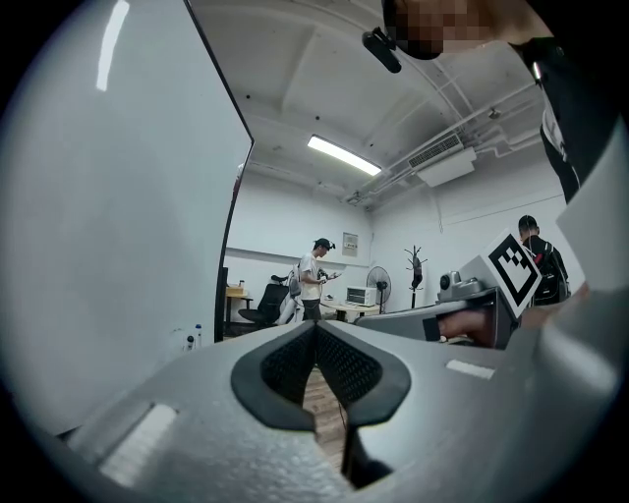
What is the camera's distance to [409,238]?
110.05 inches

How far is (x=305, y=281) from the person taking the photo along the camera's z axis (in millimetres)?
1895

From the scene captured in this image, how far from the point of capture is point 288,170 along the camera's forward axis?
8.877ft

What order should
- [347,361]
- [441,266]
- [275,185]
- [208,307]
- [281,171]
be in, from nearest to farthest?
1. [347,361]
2. [208,307]
3. [441,266]
4. [281,171]
5. [275,185]

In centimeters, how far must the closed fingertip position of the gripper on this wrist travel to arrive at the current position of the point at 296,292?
199.1

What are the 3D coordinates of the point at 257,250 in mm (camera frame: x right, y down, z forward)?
(-1072, 45, 2745)

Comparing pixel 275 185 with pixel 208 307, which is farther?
pixel 275 185

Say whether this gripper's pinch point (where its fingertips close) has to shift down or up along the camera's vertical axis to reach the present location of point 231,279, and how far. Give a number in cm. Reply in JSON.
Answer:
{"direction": "down", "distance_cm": 53.5}

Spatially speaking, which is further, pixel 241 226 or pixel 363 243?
pixel 363 243

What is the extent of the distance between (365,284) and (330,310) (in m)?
1.20

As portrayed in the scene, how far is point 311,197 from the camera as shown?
327.8 cm

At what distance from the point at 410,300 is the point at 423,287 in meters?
0.37

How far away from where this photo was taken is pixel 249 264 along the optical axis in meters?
2.66

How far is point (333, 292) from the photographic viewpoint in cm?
327.4

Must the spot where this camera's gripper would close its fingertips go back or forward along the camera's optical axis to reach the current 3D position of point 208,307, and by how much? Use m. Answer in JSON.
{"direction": "forward", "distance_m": 0.304}

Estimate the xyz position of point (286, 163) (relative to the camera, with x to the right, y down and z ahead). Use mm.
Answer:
(-544, -1680, 2700)

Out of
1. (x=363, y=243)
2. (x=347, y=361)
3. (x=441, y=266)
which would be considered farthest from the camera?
(x=363, y=243)

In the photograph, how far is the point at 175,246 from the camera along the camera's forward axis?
0.29 m

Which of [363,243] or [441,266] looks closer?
[441,266]

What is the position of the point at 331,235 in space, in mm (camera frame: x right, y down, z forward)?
(411, -287, 3382)

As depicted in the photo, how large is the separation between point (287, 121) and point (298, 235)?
2.10m

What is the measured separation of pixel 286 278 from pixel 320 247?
3.664 feet

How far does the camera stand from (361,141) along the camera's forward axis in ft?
7.18

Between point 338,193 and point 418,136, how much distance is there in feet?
6.65

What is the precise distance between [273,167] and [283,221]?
1085 millimetres

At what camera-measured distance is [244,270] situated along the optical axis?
8.564 feet

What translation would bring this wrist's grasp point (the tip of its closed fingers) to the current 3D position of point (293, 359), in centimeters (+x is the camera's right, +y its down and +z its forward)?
(-2.0, 1.1, -3.6)
